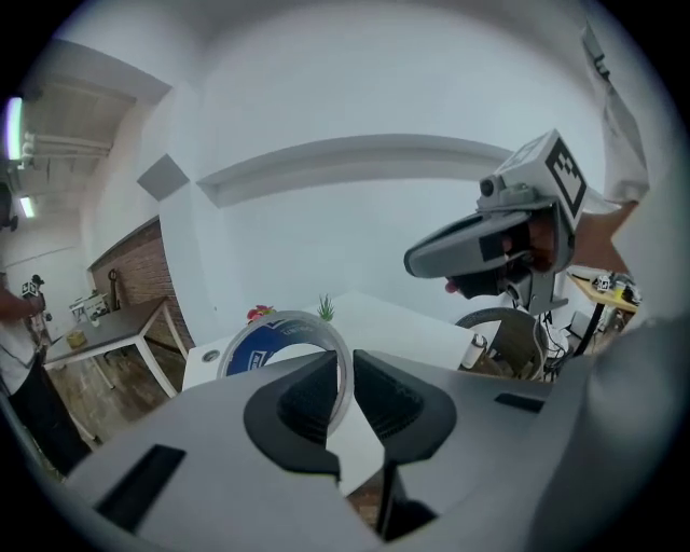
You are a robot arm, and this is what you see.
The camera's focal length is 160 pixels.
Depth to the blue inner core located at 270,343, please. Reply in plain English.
The distance from the camera to the blue inner core located at 270,343 is 4.8 inches.

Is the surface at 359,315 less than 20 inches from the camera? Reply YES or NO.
NO

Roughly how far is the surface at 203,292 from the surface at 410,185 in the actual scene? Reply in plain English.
A straight line from the surface at 203,292 to the surface at 410,185 would be 50.6 inches long.

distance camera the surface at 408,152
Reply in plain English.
The camera sees the surface at 408,152 at a depth of 27.1 inches.

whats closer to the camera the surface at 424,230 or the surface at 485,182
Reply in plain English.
Out of the surface at 424,230 and the surface at 485,182, closest to the camera is the surface at 485,182.

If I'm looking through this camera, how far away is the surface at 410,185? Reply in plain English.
The surface at 410,185 appears at a camera distance of 29.0 inches.

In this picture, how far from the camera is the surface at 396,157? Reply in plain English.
The camera is separated from the surface at 396,157 by 27.7 inches.

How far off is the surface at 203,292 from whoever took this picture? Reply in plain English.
The camera's distance to the surface at 203,292 comes out to 30.3 inches.

